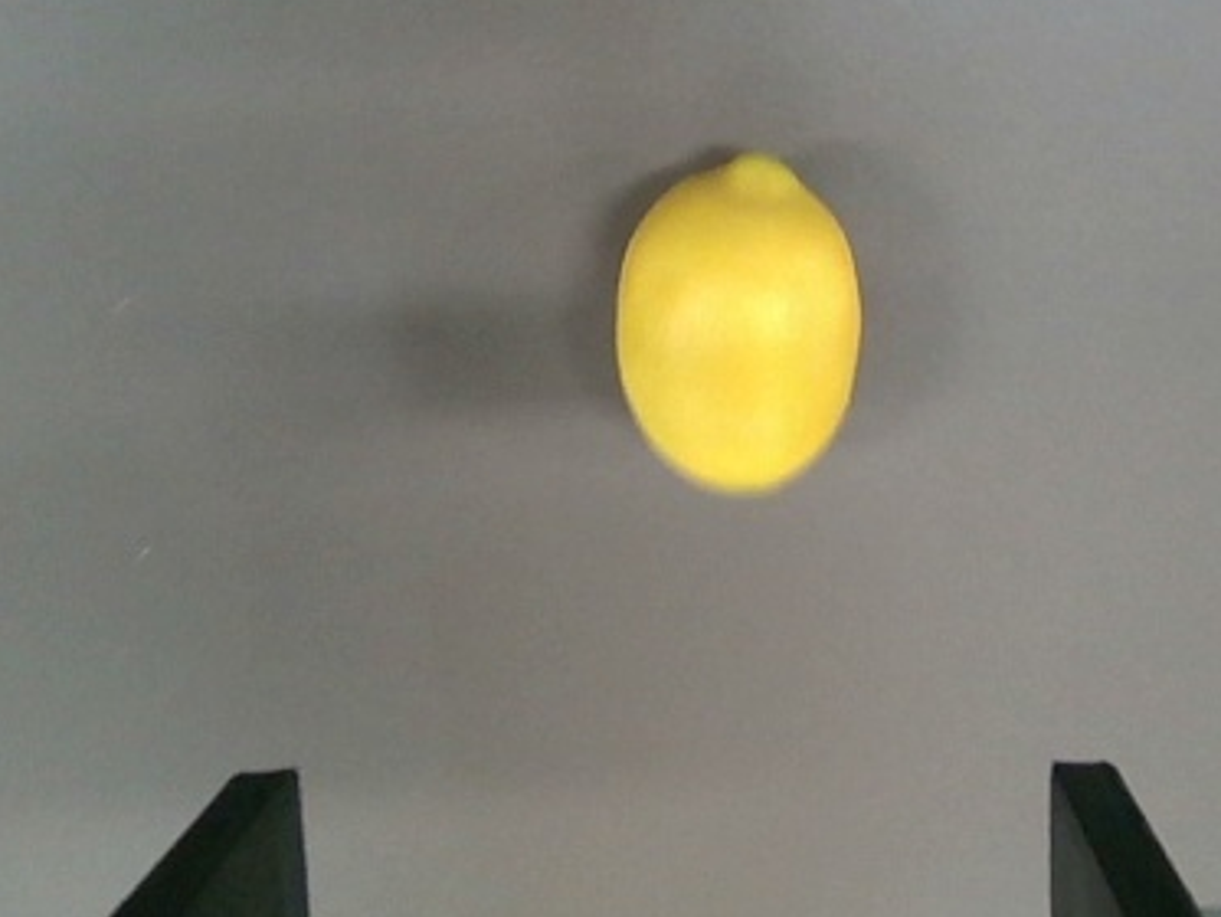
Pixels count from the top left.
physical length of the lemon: 88 mm
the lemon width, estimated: 62 mm
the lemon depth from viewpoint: 309 mm
